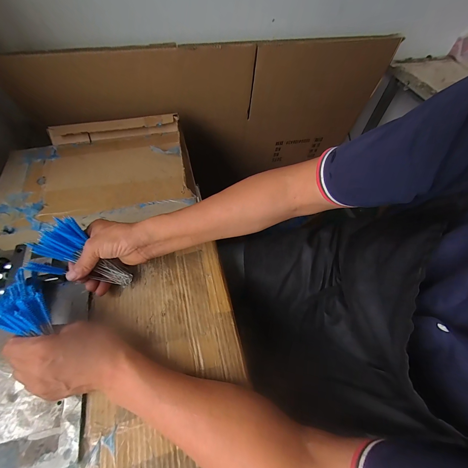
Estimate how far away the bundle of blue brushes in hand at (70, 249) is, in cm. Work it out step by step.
Edge pixels: (40, 235), (133, 276)
True size ~ 15.3 cm
Size in the image = sqrt((133 - 40)**2 + (276 - 235)**2) = 102 px
Focal length ~ 230 px
Depth = focal length * true size / size in the image = 230 * 15.3 / 102 = 34.5 cm
